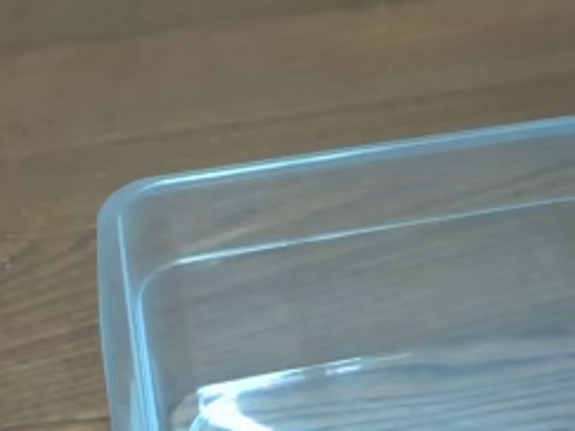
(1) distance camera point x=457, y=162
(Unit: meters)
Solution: Approx. 0.275 meters
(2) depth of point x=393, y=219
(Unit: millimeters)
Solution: Approx. 281 millimeters
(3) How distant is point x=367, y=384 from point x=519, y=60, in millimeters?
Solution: Approx. 319 millimeters
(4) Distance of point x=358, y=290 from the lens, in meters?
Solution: Approx. 0.297 meters
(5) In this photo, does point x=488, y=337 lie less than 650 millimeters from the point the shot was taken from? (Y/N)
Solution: Y
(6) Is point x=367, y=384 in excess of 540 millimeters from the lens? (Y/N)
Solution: N
